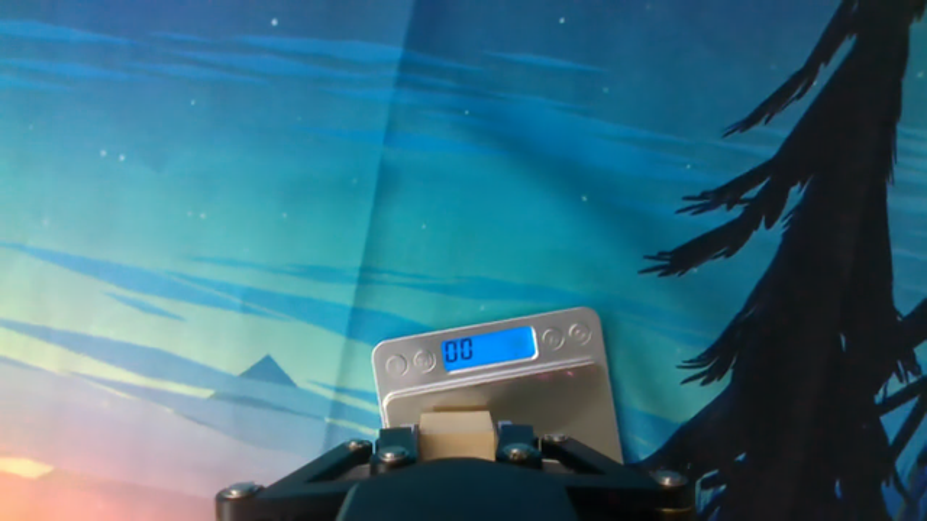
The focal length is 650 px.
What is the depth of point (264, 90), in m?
0.295
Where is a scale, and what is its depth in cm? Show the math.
Pixel: (519, 368)
Edge pixels: (382, 418), (608, 382)
Size in the image = √((608 - 382)² + (418 - 382)²) = 229 px
Physical size ≈ 10.3 cm
Depth = focal length · physical size / size in the image = 650 · 10.3 / 229 = 29.2 cm
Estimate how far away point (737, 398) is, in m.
0.312
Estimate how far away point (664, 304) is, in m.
0.308
